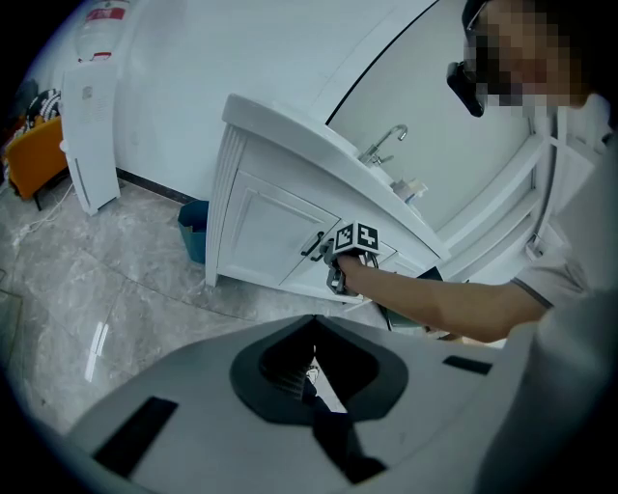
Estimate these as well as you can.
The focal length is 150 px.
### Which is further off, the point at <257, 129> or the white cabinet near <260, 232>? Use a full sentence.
Of the point at <257, 129> and the white cabinet near <260, 232>, the more remote from the camera is the white cabinet near <260, 232>.

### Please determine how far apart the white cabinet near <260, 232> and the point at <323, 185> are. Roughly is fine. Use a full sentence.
A straight line from the white cabinet near <260, 232> to the point at <323, 185> would be 9 inches long.

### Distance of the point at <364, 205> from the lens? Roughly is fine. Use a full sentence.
The estimated depth of the point at <364, 205> from the camera is 14 inches.

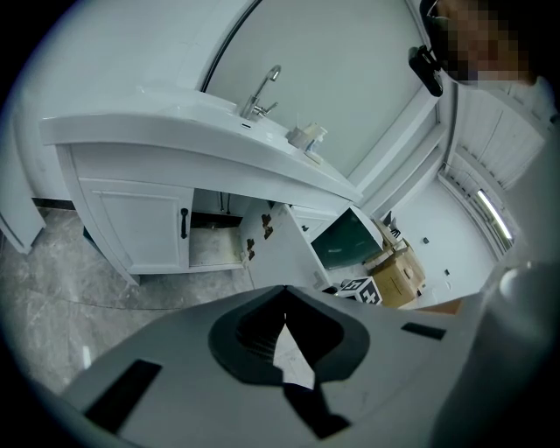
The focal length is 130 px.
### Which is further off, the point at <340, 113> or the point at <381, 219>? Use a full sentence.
Of the point at <340, 113> and the point at <381, 219>, the more remote from the camera is the point at <381, 219>.

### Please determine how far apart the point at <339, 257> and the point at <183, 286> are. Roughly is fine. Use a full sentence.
A straight line from the point at <339, 257> to the point at <183, 286> would be 45 inches long.

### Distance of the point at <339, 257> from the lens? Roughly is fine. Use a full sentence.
The estimated depth of the point at <339, 257> from the camera is 42 inches.

